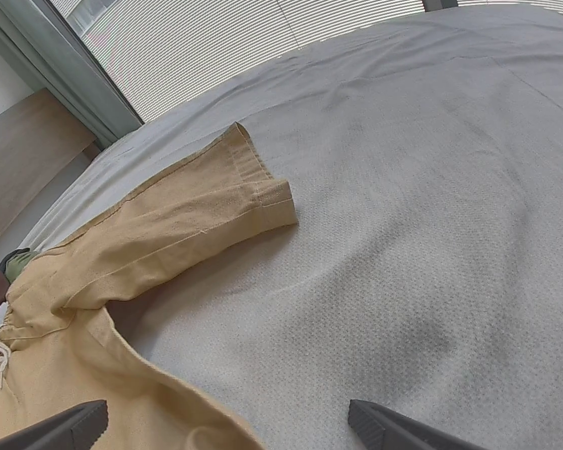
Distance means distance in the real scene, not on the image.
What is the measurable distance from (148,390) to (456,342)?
14.3cm

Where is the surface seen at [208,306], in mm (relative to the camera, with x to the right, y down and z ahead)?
(-43, 48, 146)

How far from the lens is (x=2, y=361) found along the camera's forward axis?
16.6cm

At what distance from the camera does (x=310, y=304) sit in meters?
0.120

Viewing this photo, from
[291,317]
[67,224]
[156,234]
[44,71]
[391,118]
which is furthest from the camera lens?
[44,71]

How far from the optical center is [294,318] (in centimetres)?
11.8

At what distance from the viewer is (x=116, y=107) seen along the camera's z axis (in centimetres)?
102.7

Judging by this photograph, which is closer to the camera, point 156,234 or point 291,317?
point 291,317

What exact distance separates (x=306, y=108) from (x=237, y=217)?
0.748 feet

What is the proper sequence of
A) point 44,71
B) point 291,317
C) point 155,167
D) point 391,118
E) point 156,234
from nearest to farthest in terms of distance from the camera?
point 291,317 < point 156,234 < point 391,118 < point 155,167 < point 44,71

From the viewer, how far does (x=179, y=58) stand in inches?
38.99

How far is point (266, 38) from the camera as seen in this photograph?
0.944 metres

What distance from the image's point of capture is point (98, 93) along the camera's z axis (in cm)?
96.1

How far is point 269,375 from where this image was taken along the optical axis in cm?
10.2

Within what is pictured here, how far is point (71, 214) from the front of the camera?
0.488 meters

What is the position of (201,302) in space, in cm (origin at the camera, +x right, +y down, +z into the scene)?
(-4.9, 4.7, 15.0)

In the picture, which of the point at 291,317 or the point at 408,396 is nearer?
the point at 408,396

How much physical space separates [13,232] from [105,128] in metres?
0.661

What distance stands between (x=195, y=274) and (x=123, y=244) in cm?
5.3

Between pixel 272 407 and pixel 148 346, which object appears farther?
pixel 148 346

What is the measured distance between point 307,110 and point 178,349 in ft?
0.963

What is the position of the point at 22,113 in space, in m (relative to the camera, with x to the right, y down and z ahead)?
(-1.098, -0.571, 0.779)

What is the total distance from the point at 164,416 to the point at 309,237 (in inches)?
4.89
